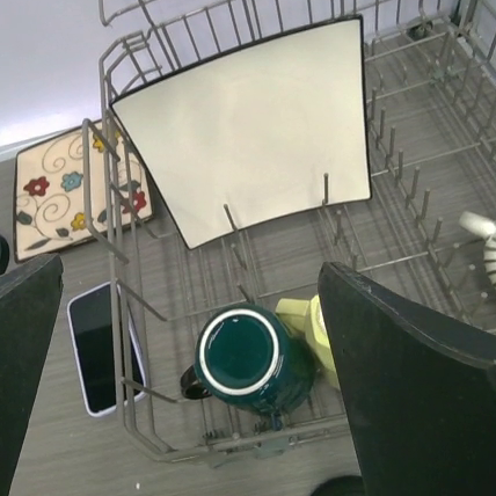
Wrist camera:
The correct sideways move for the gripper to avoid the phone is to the right.
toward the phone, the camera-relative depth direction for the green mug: farther
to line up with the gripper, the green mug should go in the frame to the left.
